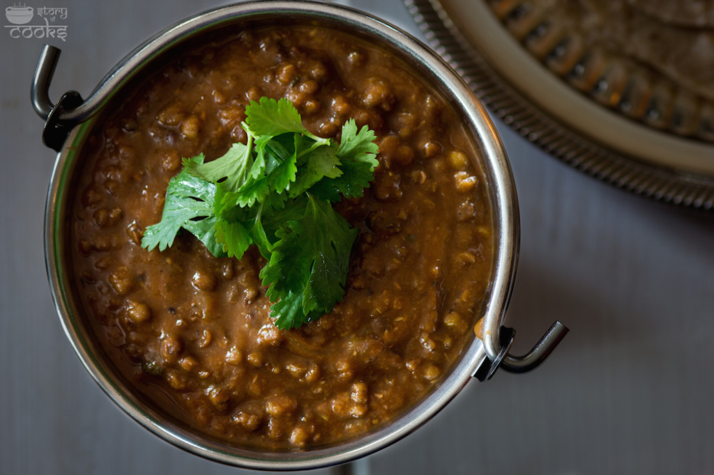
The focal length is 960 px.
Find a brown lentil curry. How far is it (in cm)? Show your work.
Location: (226, 301)
Endpoints: (75, 270), (489, 219)
Span in the image = sqrt((489 - 75)**2 + (270 - 219)**2) = 417 px
Physical span ~ 11.6 cm
Distance from the camera = focal length * physical span / span in the image = 960 * 11.6 / 417 = 26.7 cm
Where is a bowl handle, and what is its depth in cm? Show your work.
Location: (47, 106)
Endpoints: (44, 46), (60, 148)
Span in the image = sqrt((60 - 44)**2 + (148 - 46)**2) = 103 px
Physical span ~ 2.9 cm
Distance from the camera = focal length * physical span / span in the image = 960 * 2.9 / 103 = 27.0 cm
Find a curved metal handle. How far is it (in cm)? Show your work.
Location: (44, 81)
Endpoints: (39, 115), (49, 45)
Span in the image = sqrt((49 - 39)**2 + (115 - 45)**2) = 71 px
Physical span ~ 2.0 cm
Distance from the camera = focal length * physical span / span in the image = 960 * 2.0 / 71 = 27.0 cm
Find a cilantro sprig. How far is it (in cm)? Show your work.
Location: (276, 207)
Endpoints: (184, 159), (351, 247)
Span in the image = sqrt((351 - 184)**2 + (247 - 159)**2) = 189 px
Physical span ~ 5.0 cm
Distance from the camera = focal length * physical span / span in the image = 960 * 5.0 / 189 = 25.4 cm
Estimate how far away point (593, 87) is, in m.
0.282
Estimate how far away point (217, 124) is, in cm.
26.6
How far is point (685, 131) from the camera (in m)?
0.284
